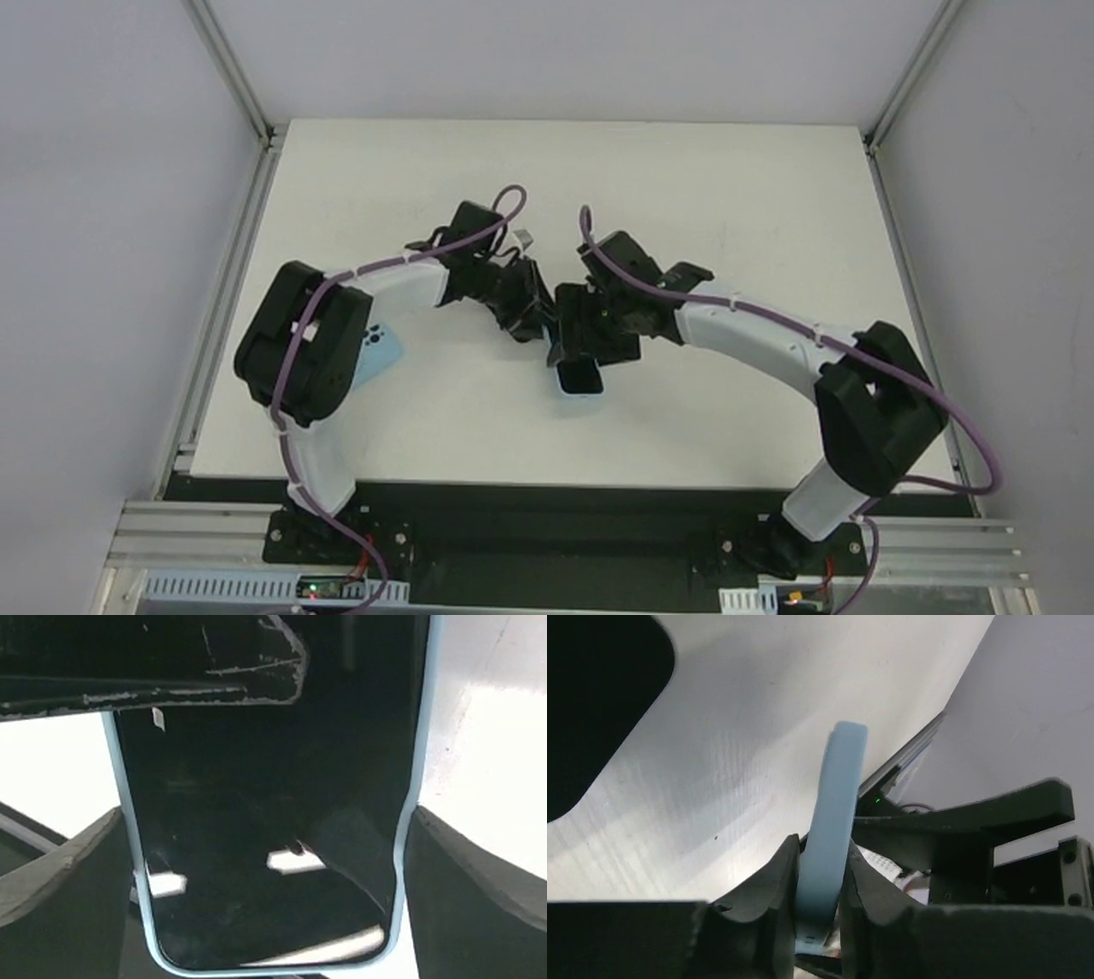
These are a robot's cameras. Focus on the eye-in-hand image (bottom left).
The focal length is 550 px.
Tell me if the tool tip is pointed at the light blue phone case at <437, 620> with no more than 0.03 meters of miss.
no
